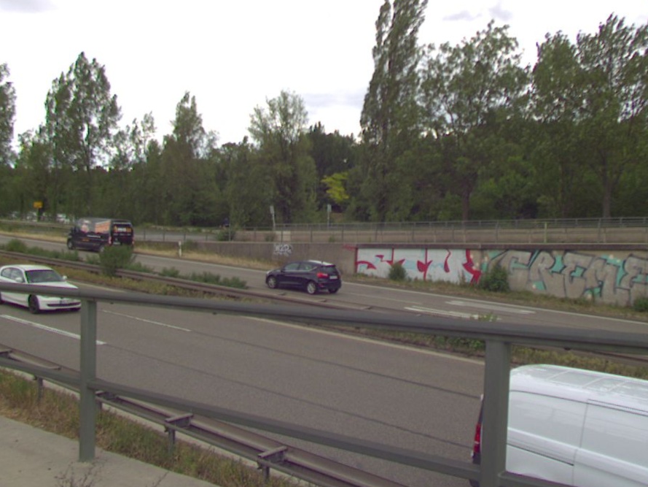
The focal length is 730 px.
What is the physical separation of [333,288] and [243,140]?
3984 cm

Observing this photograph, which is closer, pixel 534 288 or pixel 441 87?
pixel 534 288

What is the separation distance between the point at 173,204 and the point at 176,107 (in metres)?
10.4

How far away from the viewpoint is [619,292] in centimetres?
3281

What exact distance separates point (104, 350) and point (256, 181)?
48.2m

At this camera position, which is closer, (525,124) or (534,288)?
(534,288)

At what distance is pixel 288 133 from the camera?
6461 centimetres

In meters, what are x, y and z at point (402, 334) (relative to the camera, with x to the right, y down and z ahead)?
(2.39, 2.69, 22.45)

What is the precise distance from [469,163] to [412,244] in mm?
6759

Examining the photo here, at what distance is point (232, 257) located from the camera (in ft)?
161

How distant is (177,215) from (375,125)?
101 ft

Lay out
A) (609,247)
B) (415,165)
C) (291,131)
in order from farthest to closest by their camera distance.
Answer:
(291,131)
(415,165)
(609,247)

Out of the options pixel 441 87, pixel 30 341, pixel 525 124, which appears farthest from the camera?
pixel 441 87

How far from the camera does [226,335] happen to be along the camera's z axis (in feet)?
73.5

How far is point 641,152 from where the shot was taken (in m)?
36.4

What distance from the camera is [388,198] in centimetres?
5775

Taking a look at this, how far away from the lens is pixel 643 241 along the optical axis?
38.2 m

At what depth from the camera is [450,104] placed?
44149 millimetres

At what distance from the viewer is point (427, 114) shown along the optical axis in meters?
48.3

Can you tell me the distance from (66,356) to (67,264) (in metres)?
18.4

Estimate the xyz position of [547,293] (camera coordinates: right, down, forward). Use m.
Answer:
(10.59, 2.27, 34.89)

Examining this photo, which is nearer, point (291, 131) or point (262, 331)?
point (262, 331)

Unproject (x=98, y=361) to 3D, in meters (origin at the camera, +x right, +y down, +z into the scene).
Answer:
(-5.55, 2.81, 17.82)
